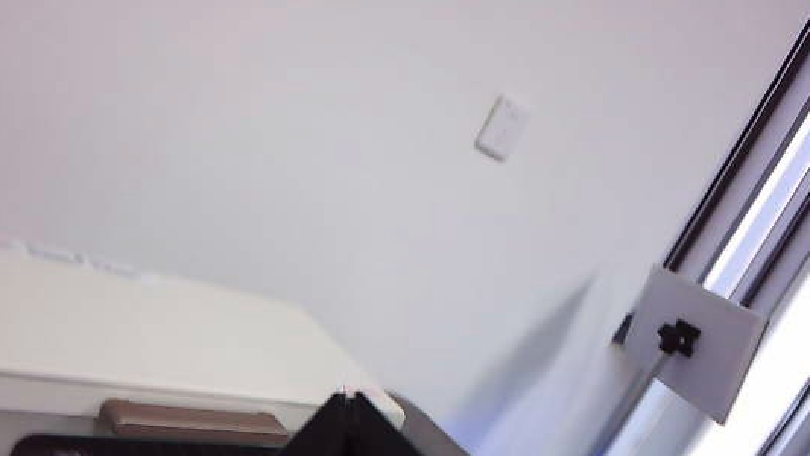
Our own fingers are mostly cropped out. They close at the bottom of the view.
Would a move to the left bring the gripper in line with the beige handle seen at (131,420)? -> yep
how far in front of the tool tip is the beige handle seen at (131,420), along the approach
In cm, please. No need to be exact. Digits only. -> 27
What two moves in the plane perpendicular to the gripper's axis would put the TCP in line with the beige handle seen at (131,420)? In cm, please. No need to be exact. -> 14 to the left, then 17 down
